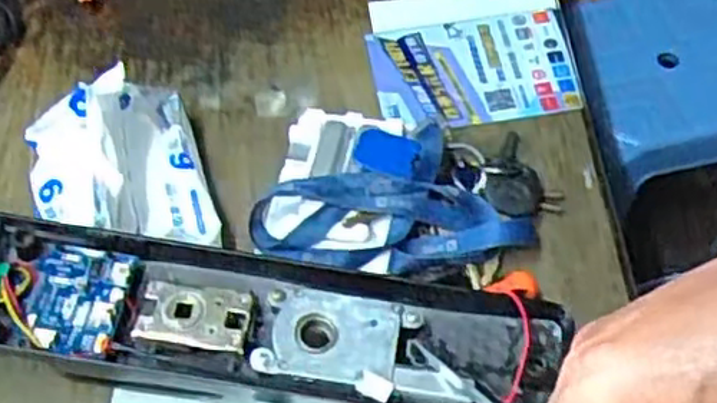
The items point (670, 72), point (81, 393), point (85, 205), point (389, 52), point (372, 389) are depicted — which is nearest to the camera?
point (372, 389)

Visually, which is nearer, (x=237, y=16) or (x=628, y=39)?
(x=237, y=16)

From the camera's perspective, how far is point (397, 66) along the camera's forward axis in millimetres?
632

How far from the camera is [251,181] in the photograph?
563mm

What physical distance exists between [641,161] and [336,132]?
592 millimetres

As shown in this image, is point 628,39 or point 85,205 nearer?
point 85,205

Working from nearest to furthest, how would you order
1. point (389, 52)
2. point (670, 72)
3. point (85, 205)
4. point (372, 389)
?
point (372, 389), point (85, 205), point (389, 52), point (670, 72)

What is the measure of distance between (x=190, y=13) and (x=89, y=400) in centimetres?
31.8

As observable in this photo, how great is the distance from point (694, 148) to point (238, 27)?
2.011 ft

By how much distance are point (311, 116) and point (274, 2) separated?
14.8cm

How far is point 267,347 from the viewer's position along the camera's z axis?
1.470 feet

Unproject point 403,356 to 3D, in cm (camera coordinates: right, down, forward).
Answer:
(2.3, 7.7, 44.5)

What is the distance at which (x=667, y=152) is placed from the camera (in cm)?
104.0

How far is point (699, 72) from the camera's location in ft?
3.524

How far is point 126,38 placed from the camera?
67.2 centimetres

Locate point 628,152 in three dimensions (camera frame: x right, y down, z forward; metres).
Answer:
(0.318, -0.057, 1.040)

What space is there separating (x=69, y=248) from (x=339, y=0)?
300mm

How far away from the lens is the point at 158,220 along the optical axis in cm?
53.3

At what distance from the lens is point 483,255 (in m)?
0.511

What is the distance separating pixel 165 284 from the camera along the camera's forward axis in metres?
0.467

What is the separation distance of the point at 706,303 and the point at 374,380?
21.0cm

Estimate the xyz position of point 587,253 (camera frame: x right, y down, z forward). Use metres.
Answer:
(0.137, 0.031, 0.529)

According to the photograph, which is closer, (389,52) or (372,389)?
(372,389)
